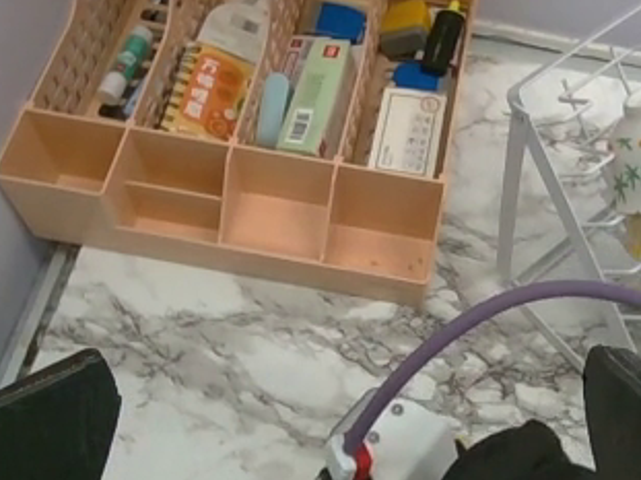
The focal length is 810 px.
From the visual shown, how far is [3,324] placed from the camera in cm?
64.5

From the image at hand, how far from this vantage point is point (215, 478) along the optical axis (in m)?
0.578

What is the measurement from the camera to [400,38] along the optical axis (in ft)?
2.451

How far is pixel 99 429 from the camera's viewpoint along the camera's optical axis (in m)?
0.144

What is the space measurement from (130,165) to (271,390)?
0.659 ft

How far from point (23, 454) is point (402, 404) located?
278 millimetres

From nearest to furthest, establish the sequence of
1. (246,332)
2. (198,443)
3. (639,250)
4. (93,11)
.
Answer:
(639,250) → (198,443) → (246,332) → (93,11)

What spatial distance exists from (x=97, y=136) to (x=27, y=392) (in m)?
0.540

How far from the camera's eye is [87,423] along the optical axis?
0.139 meters

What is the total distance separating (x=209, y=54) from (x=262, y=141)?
11.3 centimetres

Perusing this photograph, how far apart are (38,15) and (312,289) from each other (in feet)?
0.962

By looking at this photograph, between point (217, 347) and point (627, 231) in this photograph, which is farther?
point (217, 347)

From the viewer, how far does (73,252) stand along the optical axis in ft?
2.240

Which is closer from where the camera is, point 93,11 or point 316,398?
point 316,398

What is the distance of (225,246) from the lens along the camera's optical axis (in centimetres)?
62.7

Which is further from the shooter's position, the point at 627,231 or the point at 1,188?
the point at 1,188

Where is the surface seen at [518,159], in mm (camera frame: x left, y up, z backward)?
(-129, 52, -518)

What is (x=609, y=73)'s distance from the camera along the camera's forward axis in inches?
29.97

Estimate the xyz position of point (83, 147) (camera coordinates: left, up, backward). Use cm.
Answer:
(18.4, 7.2, -65.1)

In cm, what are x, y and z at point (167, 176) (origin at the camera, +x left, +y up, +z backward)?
(11.9, 5.0, -65.3)

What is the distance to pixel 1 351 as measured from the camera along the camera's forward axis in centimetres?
64.6

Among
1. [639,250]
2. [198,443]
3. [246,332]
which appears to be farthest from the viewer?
[246,332]

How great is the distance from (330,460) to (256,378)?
0.254m
